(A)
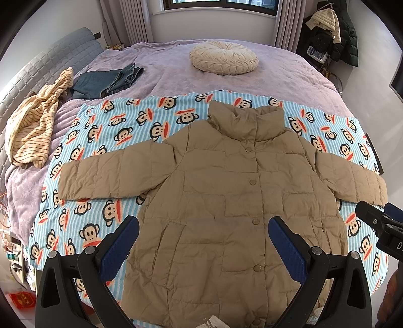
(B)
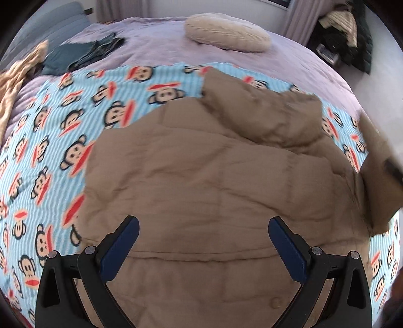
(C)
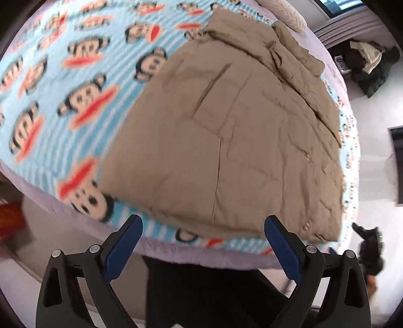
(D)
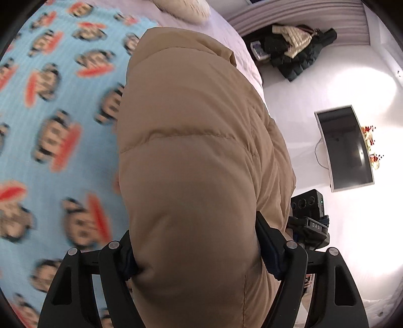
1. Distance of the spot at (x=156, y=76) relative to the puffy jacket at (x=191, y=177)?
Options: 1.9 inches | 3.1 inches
3.1 inches
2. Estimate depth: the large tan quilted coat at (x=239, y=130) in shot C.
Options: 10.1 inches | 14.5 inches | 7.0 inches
7.0 inches
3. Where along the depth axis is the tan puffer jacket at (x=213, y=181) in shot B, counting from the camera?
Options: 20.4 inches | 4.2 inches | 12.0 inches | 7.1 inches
7.1 inches
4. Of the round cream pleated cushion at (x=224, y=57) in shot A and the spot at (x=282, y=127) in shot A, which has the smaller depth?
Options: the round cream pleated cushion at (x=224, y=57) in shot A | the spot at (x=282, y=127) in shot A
the spot at (x=282, y=127) in shot A
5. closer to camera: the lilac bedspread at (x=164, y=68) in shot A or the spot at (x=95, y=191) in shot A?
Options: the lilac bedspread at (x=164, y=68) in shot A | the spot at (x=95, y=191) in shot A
the spot at (x=95, y=191) in shot A
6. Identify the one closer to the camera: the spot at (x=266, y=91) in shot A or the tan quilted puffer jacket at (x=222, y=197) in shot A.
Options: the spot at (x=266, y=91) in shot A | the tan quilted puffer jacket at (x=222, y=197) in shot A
the tan quilted puffer jacket at (x=222, y=197) in shot A
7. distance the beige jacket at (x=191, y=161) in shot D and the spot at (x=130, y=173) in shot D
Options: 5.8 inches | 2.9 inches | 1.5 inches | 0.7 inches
1.5 inches
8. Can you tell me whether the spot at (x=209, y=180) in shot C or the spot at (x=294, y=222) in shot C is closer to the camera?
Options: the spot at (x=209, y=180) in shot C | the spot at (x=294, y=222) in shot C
the spot at (x=209, y=180) in shot C
